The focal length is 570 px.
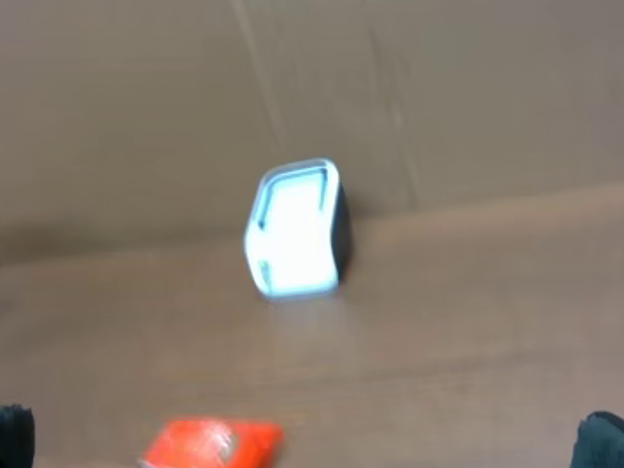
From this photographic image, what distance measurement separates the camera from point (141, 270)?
0.747 meters

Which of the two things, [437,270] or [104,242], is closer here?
[437,270]

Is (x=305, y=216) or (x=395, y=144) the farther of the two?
(x=395, y=144)

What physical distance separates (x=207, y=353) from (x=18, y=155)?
1.745 feet

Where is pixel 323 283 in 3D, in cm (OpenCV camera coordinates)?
(1.1, 4.7, 54.8)

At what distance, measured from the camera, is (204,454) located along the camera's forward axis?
351mm

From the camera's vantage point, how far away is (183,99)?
698mm

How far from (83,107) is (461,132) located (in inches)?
19.67

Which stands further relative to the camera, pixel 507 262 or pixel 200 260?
pixel 200 260

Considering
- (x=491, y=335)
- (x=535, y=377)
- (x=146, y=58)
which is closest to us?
(x=535, y=377)

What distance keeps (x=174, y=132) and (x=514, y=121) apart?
1.349 feet

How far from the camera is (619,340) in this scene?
0.380 meters

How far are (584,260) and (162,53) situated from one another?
1.685ft

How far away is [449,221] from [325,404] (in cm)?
27.1

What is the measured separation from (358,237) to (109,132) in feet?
1.245

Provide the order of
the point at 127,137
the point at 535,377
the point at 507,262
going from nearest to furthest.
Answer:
1. the point at 535,377
2. the point at 507,262
3. the point at 127,137

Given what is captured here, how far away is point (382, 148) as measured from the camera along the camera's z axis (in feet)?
2.091

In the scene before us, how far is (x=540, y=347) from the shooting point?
39.7 cm

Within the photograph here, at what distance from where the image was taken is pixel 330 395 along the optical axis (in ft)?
1.380

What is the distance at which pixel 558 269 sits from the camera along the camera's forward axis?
47.3 centimetres

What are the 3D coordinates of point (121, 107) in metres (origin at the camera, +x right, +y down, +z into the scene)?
(-0.249, -0.165, 0.739)

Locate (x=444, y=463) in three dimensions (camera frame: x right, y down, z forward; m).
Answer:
(0.078, 0.136, 0.337)

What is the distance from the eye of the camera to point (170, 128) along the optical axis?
726mm
